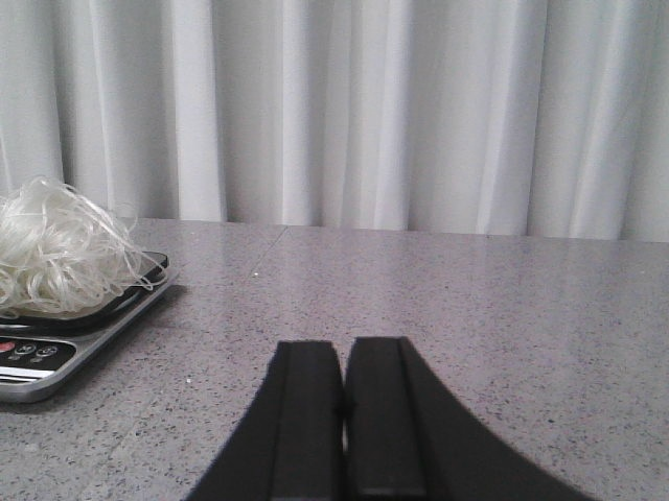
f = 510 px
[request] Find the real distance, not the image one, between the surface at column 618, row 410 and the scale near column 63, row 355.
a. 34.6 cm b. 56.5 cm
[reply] a. 34.6 cm
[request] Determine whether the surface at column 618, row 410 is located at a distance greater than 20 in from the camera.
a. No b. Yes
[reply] a. No
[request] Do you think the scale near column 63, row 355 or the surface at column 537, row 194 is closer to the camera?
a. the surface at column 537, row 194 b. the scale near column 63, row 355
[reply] b. the scale near column 63, row 355
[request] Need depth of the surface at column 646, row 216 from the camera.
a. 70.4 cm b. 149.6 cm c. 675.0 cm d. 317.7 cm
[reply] a. 70.4 cm
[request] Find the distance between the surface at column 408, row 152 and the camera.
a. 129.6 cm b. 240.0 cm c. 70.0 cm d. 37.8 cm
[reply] c. 70.0 cm
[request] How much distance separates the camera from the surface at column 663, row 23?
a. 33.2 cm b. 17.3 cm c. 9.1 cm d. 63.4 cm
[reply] d. 63.4 cm
